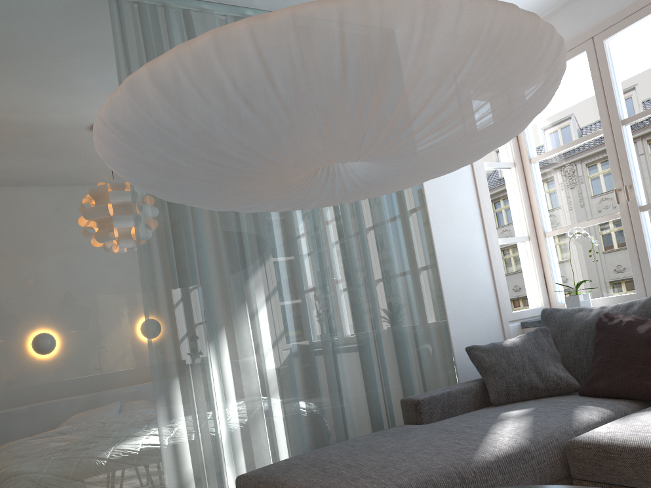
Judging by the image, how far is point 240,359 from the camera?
2.83 m

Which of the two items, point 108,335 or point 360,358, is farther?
point 360,358

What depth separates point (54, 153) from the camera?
2.62 metres

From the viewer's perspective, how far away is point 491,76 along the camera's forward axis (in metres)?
1.46

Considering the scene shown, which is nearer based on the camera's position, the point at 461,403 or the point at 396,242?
the point at 461,403

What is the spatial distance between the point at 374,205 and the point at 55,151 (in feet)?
5.60

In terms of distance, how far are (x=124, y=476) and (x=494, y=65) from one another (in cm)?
219

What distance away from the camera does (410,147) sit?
1.69 meters

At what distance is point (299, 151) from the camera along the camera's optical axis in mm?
1573

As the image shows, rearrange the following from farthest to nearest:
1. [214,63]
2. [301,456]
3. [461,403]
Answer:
1. [461,403]
2. [301,456]
3. [214,63]

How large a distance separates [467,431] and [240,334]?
118 cm

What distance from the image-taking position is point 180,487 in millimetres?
2561

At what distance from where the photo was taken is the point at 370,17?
4.07 feet

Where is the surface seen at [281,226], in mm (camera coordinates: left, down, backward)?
(234, -93, -3105)

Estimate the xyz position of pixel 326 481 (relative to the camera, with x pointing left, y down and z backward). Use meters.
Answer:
(0.00, 0.86, -2.06)

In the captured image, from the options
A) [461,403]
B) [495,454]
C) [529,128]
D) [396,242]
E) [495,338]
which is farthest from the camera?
[529,128]

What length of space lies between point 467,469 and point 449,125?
46.6 inches

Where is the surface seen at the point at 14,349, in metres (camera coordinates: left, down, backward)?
(1.28, 0.43, -2.37)

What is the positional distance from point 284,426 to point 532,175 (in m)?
2.49

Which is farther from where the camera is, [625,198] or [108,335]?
[625,198]

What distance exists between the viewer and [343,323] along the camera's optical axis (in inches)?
125

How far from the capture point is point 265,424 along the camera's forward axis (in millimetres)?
2822

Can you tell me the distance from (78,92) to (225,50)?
1748 millimetres
